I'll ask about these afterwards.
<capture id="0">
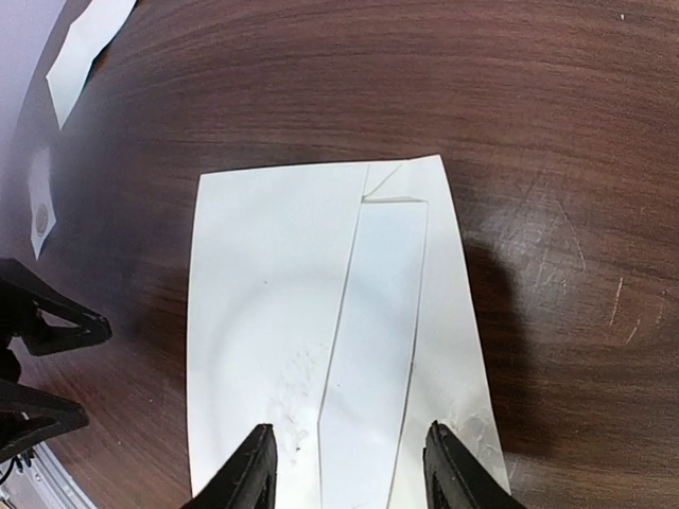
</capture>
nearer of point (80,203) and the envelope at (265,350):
envelope at (265,350)
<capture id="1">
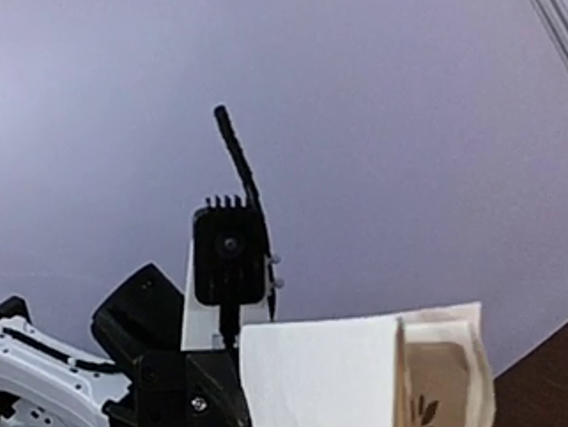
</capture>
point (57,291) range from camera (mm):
704
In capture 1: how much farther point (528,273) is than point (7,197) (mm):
111
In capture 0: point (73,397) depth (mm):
234
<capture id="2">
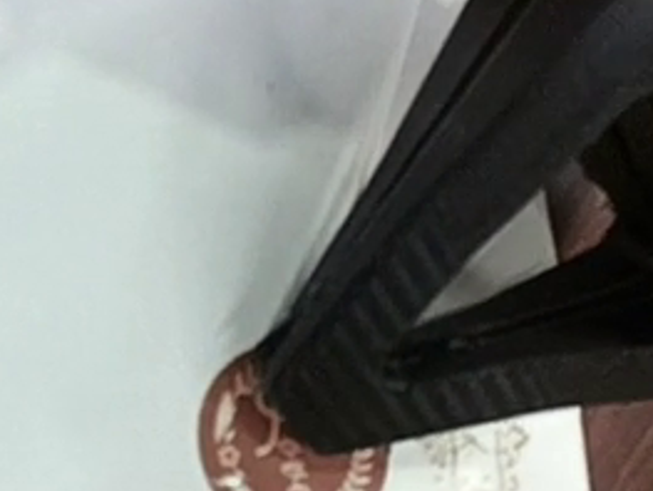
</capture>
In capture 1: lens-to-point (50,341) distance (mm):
494
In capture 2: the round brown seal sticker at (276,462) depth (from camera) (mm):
115
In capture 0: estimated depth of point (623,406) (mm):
97
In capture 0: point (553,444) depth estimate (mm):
106
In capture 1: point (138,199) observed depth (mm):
714
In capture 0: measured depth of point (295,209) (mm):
157
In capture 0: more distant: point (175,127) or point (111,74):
point (111,74)
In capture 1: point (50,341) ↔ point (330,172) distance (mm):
400
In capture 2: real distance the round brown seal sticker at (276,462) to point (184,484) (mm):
14
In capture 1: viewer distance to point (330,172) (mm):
747
